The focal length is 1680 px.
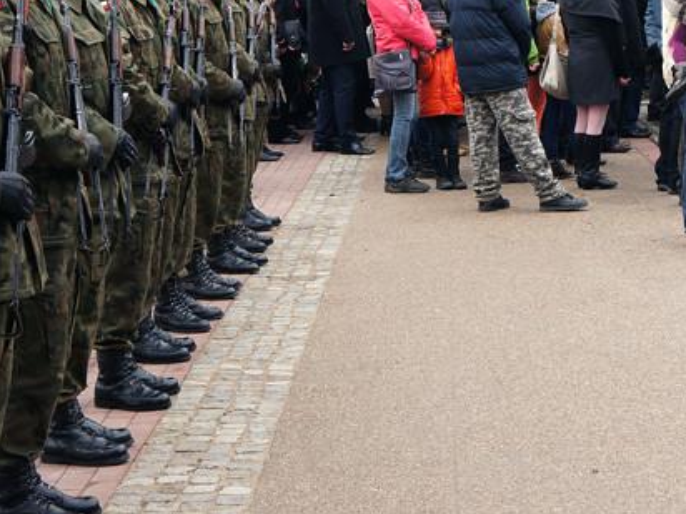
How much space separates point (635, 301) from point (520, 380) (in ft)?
6.27

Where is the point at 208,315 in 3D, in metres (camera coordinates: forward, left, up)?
(9.40, 0.75, -0.32)

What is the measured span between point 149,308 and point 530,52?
6.47 meters

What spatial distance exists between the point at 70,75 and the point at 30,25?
0.33 metres

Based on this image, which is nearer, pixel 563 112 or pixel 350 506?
pixel 350 506

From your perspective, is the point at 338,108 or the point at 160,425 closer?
the point at 160,425

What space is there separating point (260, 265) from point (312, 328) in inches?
76.6

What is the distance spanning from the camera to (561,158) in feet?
49.1

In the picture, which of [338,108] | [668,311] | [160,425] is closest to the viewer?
[160,425]

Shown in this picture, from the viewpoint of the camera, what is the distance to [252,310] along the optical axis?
9.78 metres

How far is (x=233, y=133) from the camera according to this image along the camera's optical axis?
10112 millimetres

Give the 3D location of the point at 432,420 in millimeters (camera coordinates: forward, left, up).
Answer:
(7196, -381, -698)

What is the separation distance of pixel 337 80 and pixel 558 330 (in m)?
8.38

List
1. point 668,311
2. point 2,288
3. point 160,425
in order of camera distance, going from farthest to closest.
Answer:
point 668,311 > point 160,425 > point 2,288

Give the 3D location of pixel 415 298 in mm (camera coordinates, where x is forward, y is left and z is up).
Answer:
(9860, -426, -244)

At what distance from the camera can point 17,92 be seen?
5.35 meters

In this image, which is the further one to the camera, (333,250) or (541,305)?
(333,250)

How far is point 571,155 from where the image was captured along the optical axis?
49.2ft

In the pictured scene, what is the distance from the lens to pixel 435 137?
576 inches

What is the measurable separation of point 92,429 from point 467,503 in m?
1.69

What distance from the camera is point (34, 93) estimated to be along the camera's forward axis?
19.2 ft

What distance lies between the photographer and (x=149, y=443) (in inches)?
278

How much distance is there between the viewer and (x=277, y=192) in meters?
14.8
